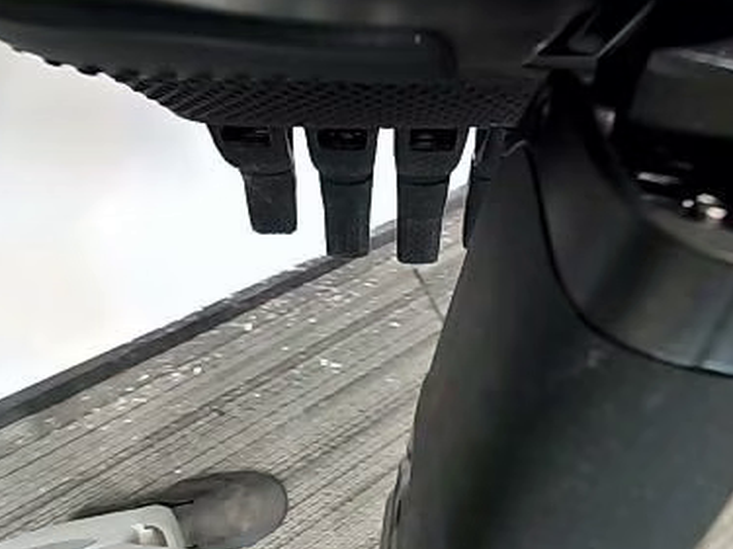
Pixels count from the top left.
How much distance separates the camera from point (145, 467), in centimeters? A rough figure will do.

56 centimeters

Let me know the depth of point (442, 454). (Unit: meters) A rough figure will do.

0.08 meters

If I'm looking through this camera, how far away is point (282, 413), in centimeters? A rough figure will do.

60 centimeters

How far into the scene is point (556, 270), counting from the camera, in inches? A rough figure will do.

2 inches

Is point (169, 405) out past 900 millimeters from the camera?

no

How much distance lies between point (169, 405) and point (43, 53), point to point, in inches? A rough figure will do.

22 inches

